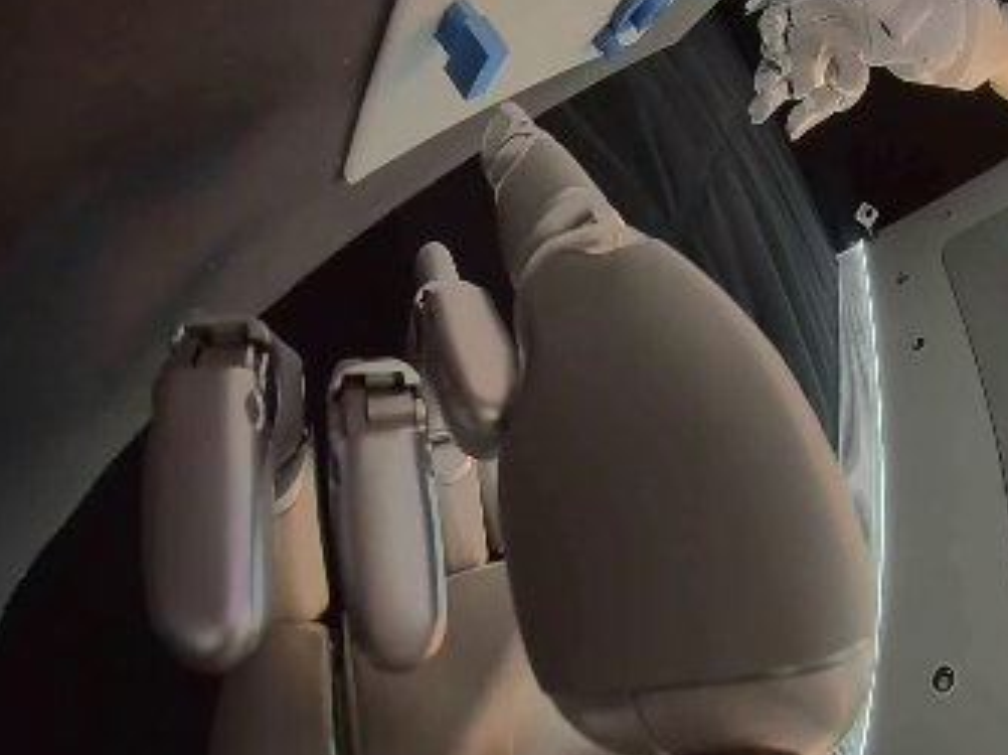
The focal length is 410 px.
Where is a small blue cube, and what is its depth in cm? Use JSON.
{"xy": [466, 46], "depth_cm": 13.8}
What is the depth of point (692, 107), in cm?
125.0
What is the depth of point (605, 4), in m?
0.252
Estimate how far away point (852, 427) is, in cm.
163.7
